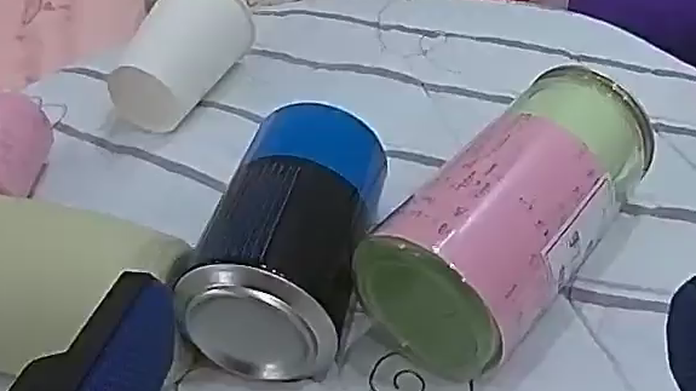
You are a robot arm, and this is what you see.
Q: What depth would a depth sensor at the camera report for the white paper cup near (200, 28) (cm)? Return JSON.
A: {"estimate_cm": 44.2}
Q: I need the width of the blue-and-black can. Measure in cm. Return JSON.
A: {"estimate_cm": 5.4}
